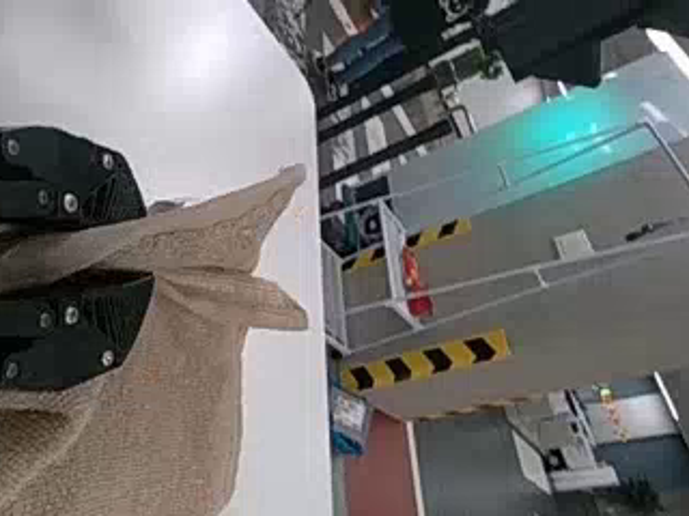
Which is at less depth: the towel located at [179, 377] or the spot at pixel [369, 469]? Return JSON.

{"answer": "towel located at [179, 377]"}

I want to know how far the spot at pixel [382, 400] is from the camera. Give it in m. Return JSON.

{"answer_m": 2.4}

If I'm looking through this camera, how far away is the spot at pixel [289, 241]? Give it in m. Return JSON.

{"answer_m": 0.5}

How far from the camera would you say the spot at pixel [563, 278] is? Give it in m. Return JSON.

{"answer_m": 1.8}

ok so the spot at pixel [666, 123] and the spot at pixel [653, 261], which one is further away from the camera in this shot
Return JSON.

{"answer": "spot at pixel [666, 123]"}

